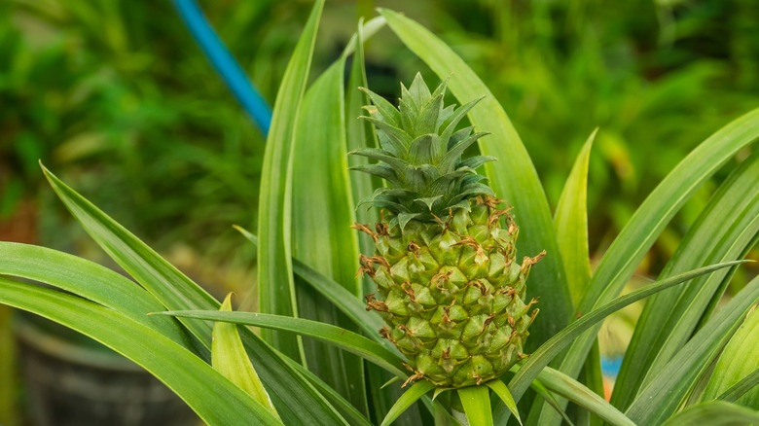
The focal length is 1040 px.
<question>Work out how long the pineapple at pixel (441,246) is.
A: 12.1 cm B: 20.8 cm C: 35.7 cm</question>
<answer>B</answer>
<question>How wide is the pineapple crown at pixel (422,155) from the gripper's point of view?
A: 3.9 cm B: 6.0 cm C: 9.4 cm D: 14.6 cm</question>
<answer>C</answer>
<question>What depth does the camera see the leaf blade at pixel (305,330) at?
A: 48.1 cm B: 33.1 cm C: 69.9 cm</question>
<answer>C</answer>
<question>What gripper opening do I need for the yellow-green leaf at pixel (236,360) in cm?</question>
<answer>2.4 cm</answer>
